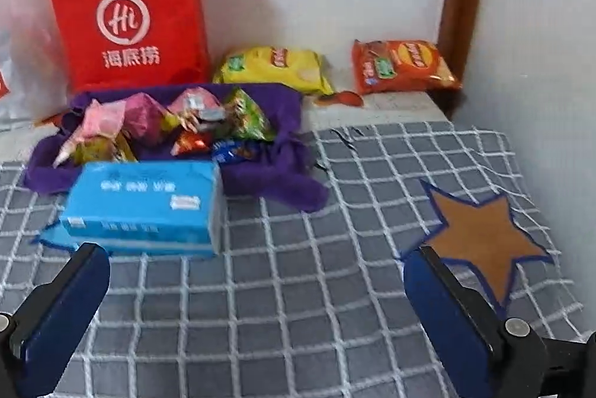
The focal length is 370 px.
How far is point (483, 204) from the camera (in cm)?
37.7
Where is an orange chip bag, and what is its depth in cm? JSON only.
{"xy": [386, 66], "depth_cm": 59.5}
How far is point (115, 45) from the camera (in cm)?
52.8
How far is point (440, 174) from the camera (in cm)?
42.5
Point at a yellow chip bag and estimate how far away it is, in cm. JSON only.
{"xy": [297, 69], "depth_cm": 59.3}
